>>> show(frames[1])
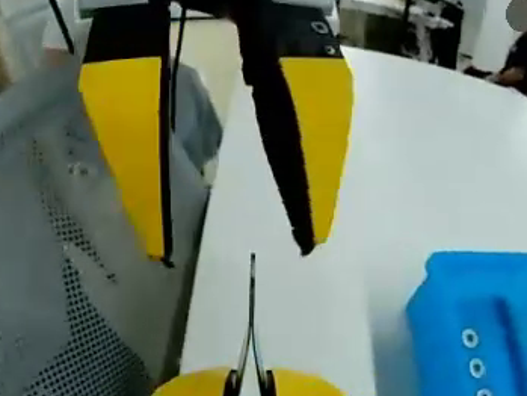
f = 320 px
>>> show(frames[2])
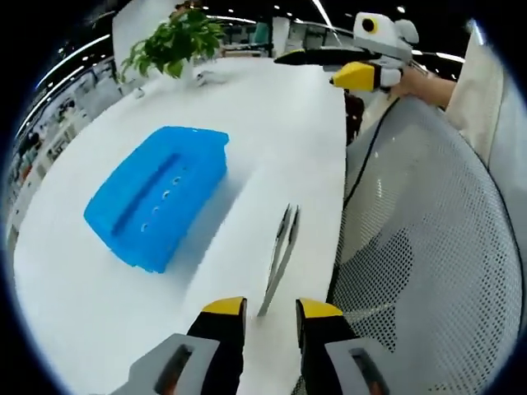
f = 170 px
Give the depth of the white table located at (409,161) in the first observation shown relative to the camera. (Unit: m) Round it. about 0.34 meters
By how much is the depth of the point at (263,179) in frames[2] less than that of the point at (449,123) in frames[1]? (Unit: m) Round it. 0.22 meters
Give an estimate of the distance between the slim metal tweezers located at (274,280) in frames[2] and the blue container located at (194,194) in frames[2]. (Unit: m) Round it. about 0.11 meters
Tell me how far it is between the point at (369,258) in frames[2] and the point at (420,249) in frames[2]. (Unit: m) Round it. about 0.07 meters
